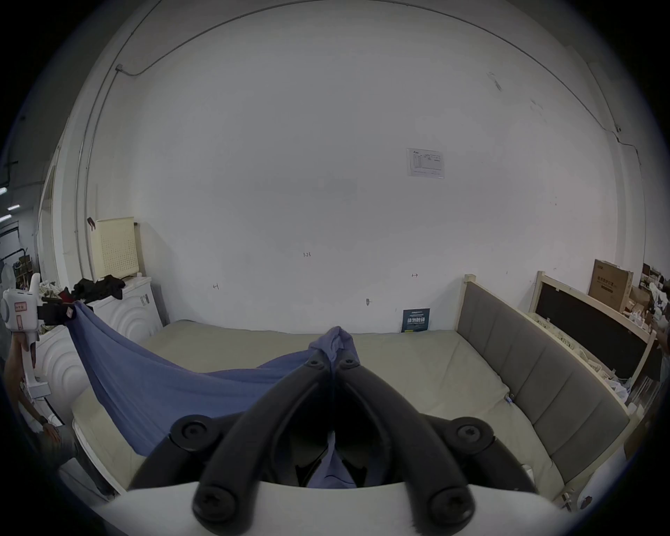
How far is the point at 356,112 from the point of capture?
34.68 inches

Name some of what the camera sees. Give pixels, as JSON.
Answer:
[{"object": "grey padded headboard", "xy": [536, 373]}, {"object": "shirt", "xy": [164, 388]}]

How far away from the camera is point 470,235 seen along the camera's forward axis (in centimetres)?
100.9

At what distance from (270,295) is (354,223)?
0.650m

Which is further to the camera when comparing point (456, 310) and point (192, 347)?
point (456, 310)

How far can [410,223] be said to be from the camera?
1.018 m

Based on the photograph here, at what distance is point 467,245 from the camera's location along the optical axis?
1023 mm

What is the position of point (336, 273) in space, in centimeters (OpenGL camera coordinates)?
(0.8, -2.6, -110.5)

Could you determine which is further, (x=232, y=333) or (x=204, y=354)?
(x=232, y=333)

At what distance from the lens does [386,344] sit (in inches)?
39.81

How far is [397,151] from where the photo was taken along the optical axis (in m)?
0.927

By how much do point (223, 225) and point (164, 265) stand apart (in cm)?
67.8

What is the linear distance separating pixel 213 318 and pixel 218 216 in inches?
28.35

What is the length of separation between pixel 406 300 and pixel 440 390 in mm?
580

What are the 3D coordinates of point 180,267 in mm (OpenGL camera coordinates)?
(-1121, 4, -1157)

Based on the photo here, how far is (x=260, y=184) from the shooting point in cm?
100.5

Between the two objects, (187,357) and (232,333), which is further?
(232,333)

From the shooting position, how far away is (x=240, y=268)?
112.9cm
